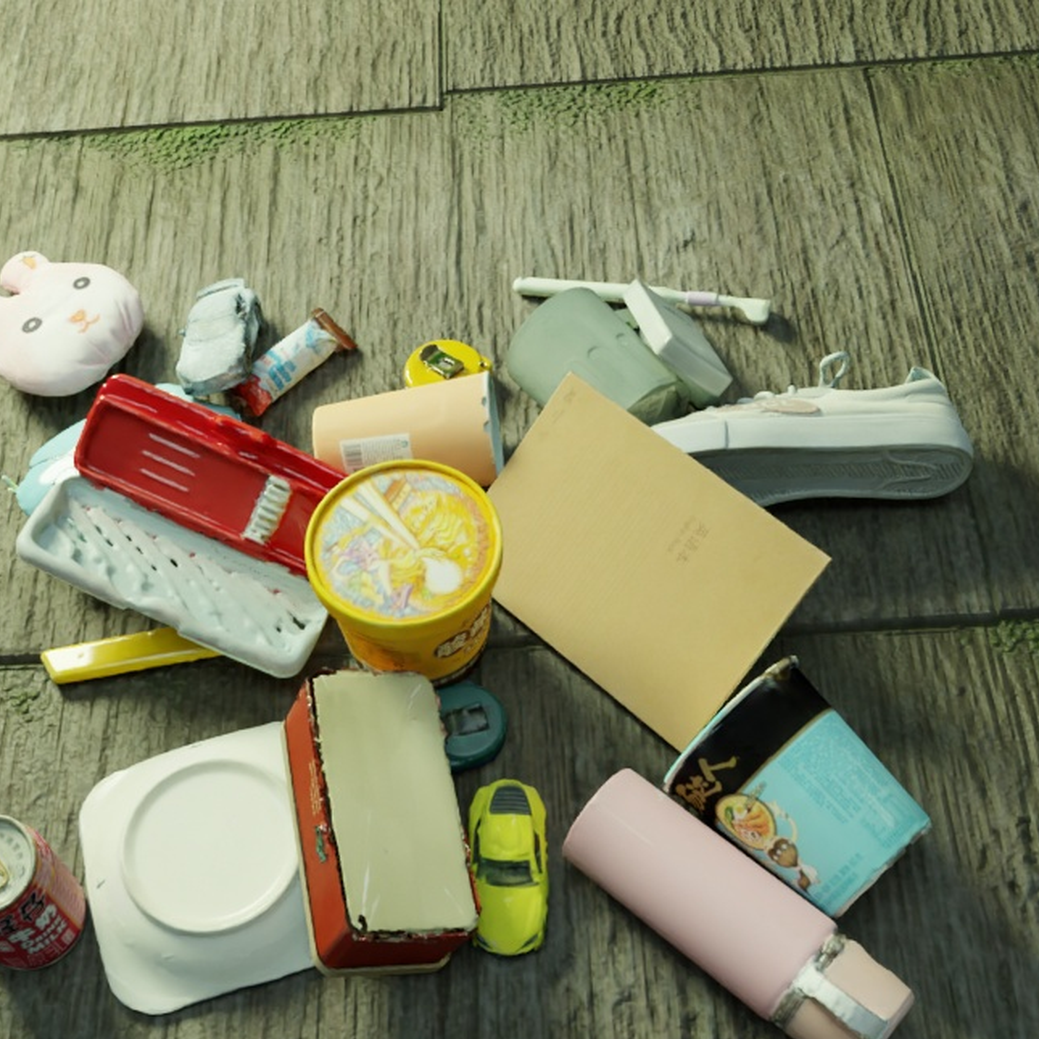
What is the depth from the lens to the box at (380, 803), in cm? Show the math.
Edge pixels: (354, 670), (403, 971)
Real size across the view ~ 17.6 cm
Size in the image = sqrt((403 - 354)**2 + (971 - 670)**2) = 305 px
Focal length ~ 1480 px
Distance from the camera = focal length * real size / size in the image = 1480 * 17.6 / 305 = 85.4 cm
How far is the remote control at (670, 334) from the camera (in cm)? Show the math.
Edge pixels: (629, 285), (722, 397)
Real size across the view ~ 10.0 cm
Size in the image = sqrt((722 - 629)**2 + (397 - 285)**2) = 146 px
Distance from the camera = focal length * real size / size in the image = 1480 * 10.0 / 146 = 101.4 cm
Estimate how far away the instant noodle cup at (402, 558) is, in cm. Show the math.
Edge pixels: (434, 461), (434, 683)
Real size across the view ~ 13.8 cm
Size in the image = 683 - 461 = 222 px
Distance from the camera = focal length * real size / size in the image = 1480 * 13.8 / 222 = 92.0 cm
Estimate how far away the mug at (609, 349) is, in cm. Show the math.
Edge pixels: (545, 299), (666, 421)
Real size across the view ~ 11.9 cm
Size in the image = sqrt((666 - 545)**2 + (421 - 299)**2) = 172 px
Distance from the camera = focal length * real size / size in the image = 1480 * 11.9 / 172 = 102.4 cm
